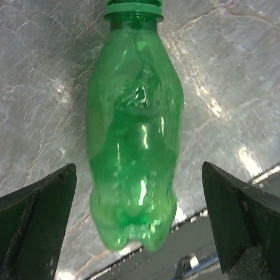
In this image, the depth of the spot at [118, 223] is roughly 14 cm.
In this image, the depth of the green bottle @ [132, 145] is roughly 12 cm.
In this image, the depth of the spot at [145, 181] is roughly 13 cm.
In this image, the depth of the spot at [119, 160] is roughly 12 cm.
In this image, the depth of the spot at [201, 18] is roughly 15 cm.
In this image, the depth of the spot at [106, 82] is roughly 12 cm.
